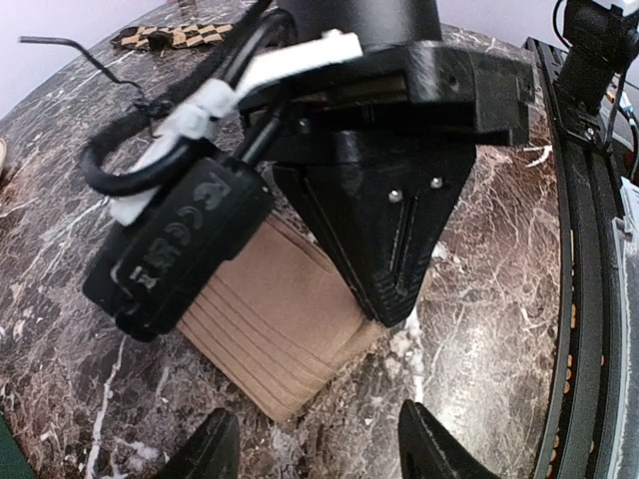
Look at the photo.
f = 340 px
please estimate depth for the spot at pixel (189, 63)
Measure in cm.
That's 36.4 centimetres.
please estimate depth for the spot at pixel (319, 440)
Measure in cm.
That's 14.8 centimetres.
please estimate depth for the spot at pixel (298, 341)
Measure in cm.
That's 16.2 centimetres.
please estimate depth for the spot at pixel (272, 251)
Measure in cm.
That's 19.9 centimetres.
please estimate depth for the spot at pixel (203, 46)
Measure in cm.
That's 39.2 centimetres.
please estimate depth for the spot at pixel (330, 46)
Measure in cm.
That's 7.1 centimetres.
